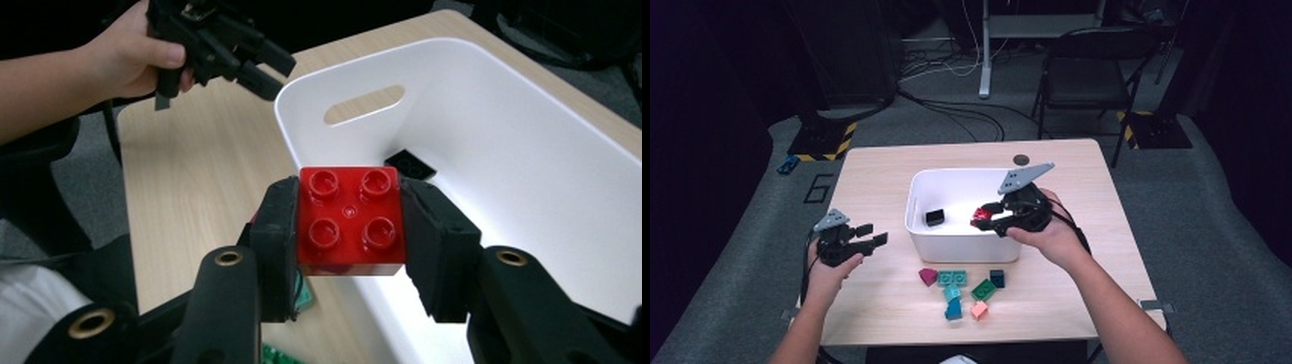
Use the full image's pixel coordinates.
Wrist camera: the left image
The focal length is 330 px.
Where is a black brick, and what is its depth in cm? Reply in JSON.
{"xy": [408, 164], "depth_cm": 35.2}
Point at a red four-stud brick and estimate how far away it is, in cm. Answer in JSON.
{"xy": [349, 220], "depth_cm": 10.5}
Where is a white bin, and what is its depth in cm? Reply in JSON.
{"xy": [485, 137], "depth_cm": 29.4}
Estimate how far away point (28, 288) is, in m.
0.345
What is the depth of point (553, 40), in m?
1.551
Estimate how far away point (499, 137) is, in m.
0.281
